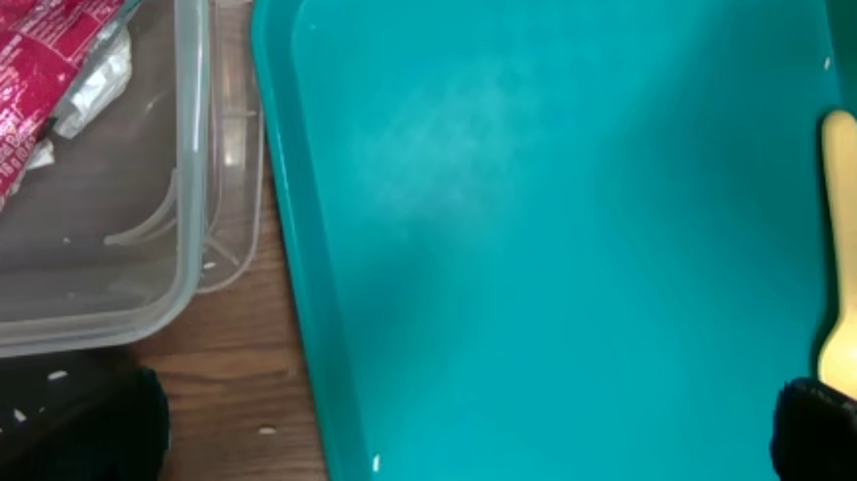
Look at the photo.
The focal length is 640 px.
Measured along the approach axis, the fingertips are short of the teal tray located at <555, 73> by 8 in.
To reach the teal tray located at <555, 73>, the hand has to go right.
